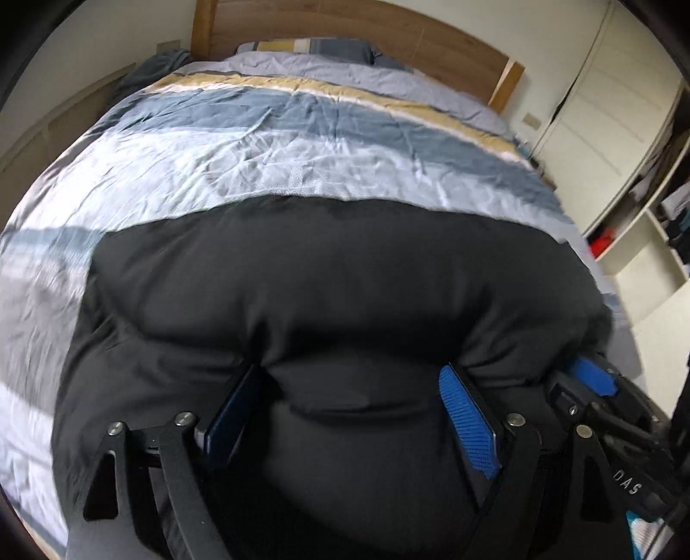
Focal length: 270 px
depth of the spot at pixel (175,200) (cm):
29.9
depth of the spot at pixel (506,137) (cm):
96.4
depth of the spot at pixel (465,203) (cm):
47.7
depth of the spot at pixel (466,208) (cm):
46.7
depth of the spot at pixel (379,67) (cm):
84.6
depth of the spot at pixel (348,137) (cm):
50.9
